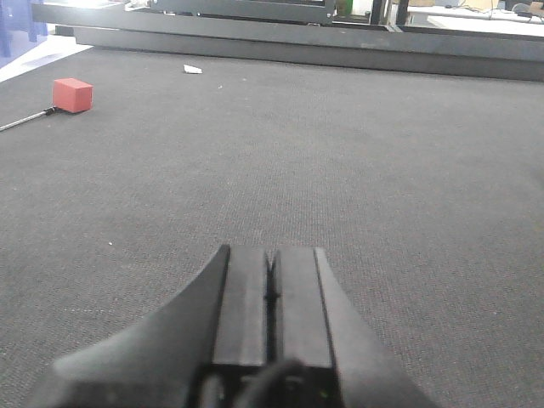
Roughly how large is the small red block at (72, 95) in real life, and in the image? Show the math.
Physical size ≈ 5.1 cm
Edge pixels: (53, 95), (91, 95)
Size in pixels = 91 - 53 = 38 px
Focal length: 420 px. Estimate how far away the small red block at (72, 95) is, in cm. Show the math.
Depth = focal length · physical size / size in pixels = 420 · 5.1 / 38 = 56.4 cm
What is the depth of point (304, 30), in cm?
93.1
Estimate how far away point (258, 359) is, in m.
0.075
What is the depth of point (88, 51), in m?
0.921
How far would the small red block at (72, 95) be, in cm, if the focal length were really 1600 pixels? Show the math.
Depth = focal length · physical size / size in pixels = 1600 · 5.1 / 38 = 214.7 cm
